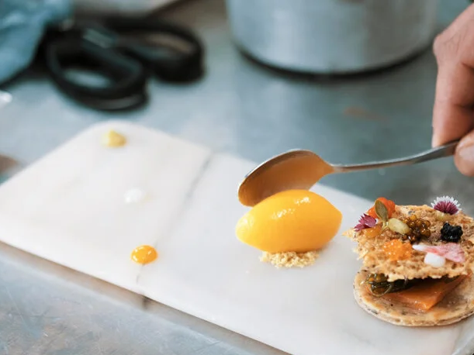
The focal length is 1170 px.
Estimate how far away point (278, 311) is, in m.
0.519
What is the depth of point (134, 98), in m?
0.700
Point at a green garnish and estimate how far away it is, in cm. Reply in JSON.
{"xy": [386, 285], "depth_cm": 52.0}
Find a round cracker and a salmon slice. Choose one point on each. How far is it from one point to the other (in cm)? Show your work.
Round cracker: at (434, 316), depth ≈ 51.0 cm
Salmon slice: at (424, 294), depth ≈ 51.5 cm
Offset in the image plane ≈ 1.0 cm
Depth offset = 51.5 - 51.0 = 0.5 cm
Straight-line distance = √(offset in the image plane² + depth offset²) = √(1.0² + 0.5²) = 1.1 cm
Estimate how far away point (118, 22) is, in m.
0.751
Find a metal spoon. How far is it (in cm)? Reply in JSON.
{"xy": [314, 170], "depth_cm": 57.9}
